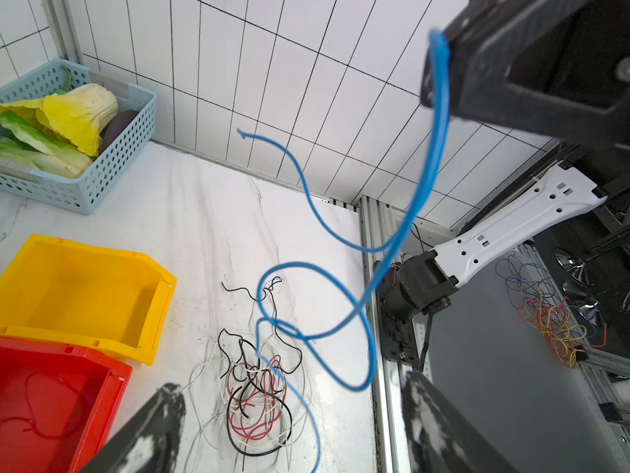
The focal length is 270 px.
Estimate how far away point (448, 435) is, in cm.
6.8
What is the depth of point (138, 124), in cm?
52.3
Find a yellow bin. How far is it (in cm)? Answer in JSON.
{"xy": [74, 293], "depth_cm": 37.9}
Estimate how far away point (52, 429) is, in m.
0.299
